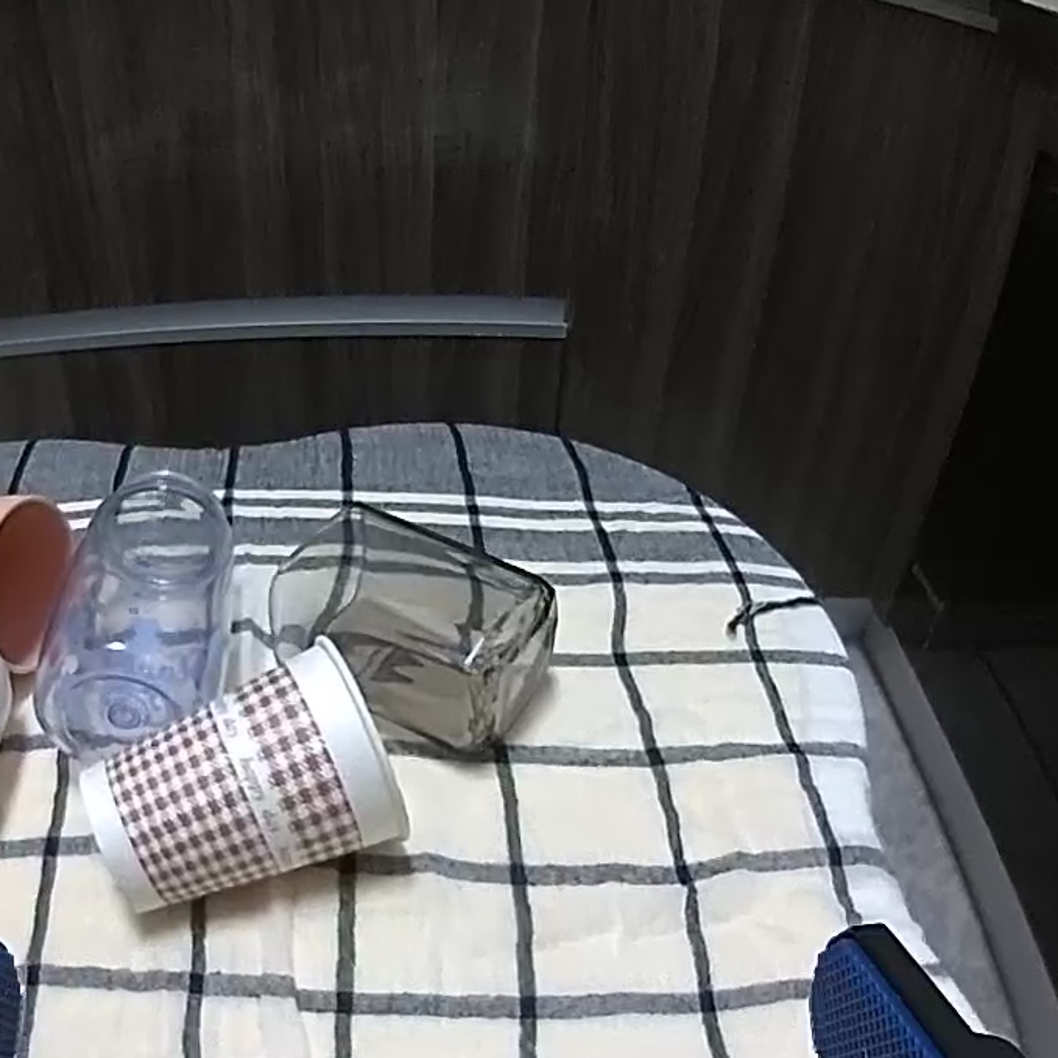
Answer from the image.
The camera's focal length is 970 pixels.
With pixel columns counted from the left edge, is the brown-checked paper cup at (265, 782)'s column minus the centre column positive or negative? Negative.
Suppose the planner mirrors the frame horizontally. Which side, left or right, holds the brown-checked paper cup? Right.
